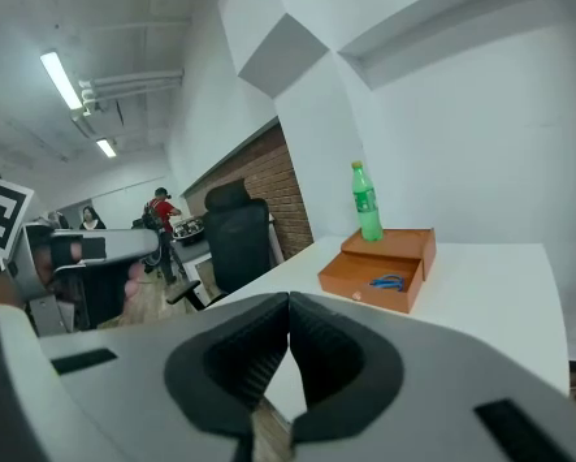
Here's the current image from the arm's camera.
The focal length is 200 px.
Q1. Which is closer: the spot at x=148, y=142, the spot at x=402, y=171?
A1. The spot at x=402, y=171.

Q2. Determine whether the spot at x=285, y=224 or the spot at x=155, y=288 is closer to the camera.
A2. The spot at x=285, y=224.

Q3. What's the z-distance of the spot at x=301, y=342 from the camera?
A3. 0.3 feet.

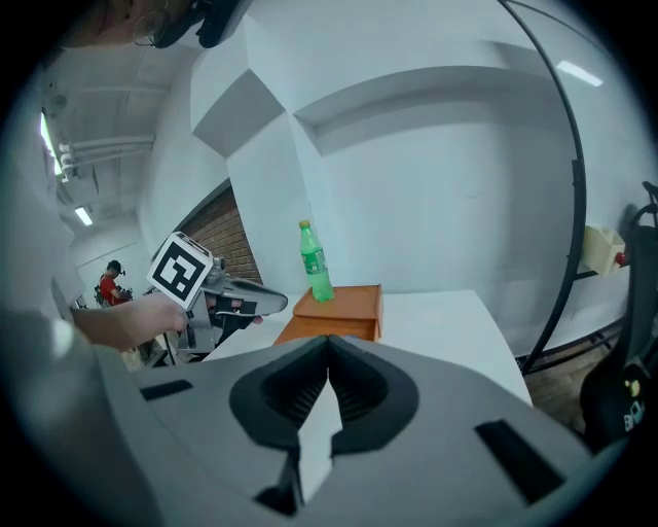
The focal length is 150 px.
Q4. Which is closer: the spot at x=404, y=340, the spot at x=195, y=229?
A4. The spot at x=404, y=340.

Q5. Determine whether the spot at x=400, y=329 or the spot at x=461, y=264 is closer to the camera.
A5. The spot at x=400, y=329.

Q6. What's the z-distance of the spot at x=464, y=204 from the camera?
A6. 1.5 feet.

